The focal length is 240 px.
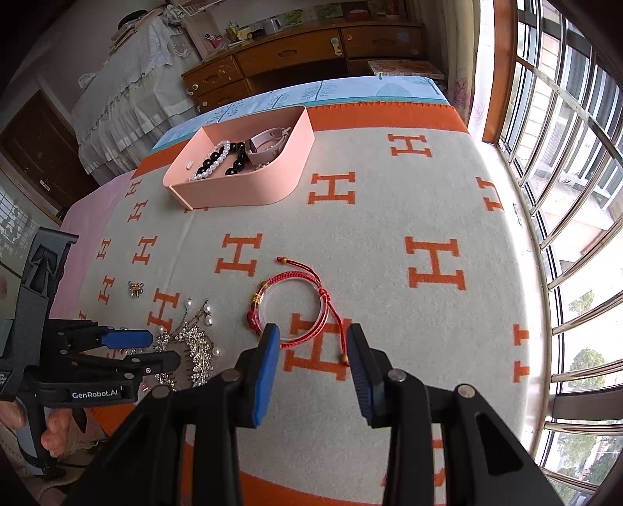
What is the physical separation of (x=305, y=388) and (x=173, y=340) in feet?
0.45

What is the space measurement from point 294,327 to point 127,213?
0.41m

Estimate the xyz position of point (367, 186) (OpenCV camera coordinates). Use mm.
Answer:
(54, -79, 217)

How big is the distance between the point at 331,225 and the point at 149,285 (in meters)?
0.23

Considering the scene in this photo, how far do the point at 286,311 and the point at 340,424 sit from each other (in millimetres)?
96

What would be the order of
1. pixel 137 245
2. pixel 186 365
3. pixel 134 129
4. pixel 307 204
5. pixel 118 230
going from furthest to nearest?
pixel 134 129
pixel 118 230
pixel 137 245
pixel 307 204
pixel 186 365

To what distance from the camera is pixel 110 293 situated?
10.40 inches

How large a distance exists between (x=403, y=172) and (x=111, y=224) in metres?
0.53

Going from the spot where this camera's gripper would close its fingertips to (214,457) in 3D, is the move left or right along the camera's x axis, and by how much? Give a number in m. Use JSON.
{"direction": "left", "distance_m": 0.025}

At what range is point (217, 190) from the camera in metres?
0.23

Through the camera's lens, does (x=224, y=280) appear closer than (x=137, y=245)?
Yes

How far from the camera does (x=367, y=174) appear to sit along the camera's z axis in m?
0.22

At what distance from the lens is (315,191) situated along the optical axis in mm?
231

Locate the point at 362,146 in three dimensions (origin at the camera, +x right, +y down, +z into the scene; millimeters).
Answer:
(58, -141, 245)

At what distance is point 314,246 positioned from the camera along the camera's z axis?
7.98 inches

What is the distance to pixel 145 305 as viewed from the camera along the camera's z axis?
23.0cm

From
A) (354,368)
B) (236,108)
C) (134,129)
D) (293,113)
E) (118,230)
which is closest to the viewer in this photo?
(354,368)

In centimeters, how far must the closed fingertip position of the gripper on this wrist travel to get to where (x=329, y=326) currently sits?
4.4

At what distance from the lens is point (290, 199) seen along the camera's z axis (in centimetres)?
23.5

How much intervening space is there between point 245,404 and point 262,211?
201 millimetres

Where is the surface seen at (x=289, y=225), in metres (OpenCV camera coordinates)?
(-0.021, -0.040, 0.220)

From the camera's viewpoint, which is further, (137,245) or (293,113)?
(137,245)

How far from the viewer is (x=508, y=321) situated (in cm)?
13.2

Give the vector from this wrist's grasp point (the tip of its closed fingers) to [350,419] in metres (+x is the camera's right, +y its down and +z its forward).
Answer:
(0.025, 0.067, 0.008)

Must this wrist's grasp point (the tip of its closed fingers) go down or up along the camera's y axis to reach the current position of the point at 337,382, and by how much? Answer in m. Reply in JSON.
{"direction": "down", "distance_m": 0.043}

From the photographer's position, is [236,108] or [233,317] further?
[236,108]

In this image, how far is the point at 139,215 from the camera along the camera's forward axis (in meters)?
0.32
